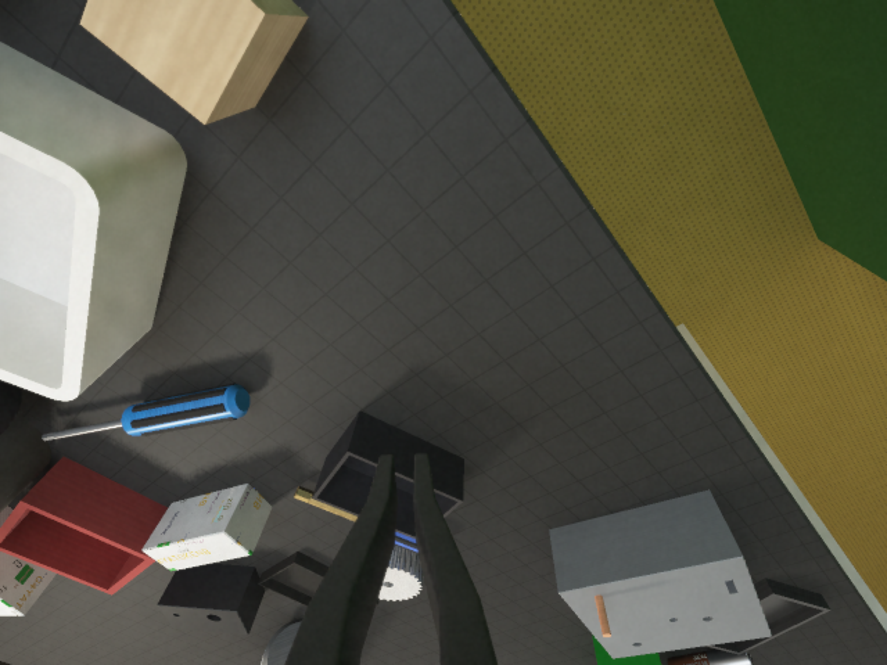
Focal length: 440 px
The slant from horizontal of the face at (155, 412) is 52 deg.
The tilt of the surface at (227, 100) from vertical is 0 deg.
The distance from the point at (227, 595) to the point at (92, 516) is 12.5 cm.
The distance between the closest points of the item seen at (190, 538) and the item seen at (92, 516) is 0.4 cm.
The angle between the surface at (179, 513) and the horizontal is 90 deg.
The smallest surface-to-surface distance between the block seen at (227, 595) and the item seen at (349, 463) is 17.1 cm.
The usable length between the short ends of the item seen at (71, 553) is 7.9 cm.
